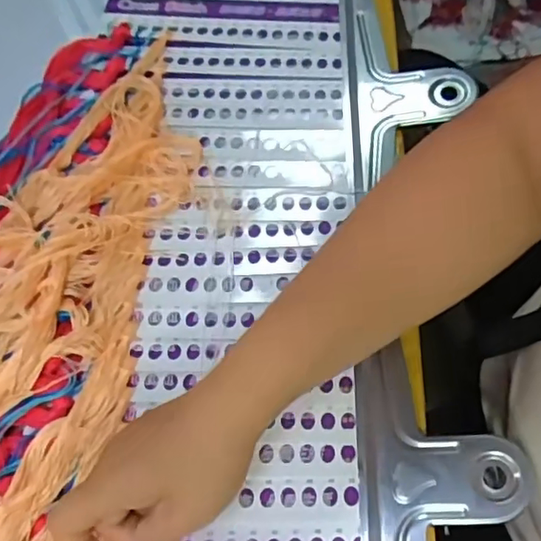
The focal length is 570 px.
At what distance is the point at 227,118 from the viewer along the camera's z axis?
0.49 meters

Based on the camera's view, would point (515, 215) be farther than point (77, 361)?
No

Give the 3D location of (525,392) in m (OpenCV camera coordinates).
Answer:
(0.171, 0.082, 0.363)

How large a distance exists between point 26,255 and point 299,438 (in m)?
0.23

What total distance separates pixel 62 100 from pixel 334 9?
0.25 m

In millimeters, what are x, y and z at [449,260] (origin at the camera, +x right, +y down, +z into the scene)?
(103, -6, 318)

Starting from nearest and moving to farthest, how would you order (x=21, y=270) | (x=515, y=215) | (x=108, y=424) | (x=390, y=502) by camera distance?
(x=515, y=215)
(x=390, y=502)
(x=108, y=424)
(x=21, y=270)

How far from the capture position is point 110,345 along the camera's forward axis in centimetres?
40.7

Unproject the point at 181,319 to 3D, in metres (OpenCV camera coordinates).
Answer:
(-0.064, 0.037, 0.418)

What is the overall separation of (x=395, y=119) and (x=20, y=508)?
15.12 inches

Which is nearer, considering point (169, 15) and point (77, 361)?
point (77, 361)

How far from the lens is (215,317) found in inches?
16.37

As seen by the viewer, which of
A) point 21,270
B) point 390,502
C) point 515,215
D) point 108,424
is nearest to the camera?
point 515,215

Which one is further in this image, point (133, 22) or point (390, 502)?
point (133, 22)

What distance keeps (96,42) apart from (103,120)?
0.09 meters

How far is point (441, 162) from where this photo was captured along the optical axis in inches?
12.02

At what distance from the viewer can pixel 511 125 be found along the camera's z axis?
0.28 m

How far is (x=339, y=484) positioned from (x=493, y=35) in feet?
3.85

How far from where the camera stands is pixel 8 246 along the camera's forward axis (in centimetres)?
43.7

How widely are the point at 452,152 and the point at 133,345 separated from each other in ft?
0.83

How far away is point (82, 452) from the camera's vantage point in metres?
0.37

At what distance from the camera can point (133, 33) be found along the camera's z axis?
535 millimetres

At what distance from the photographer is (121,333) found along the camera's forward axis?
410 mm
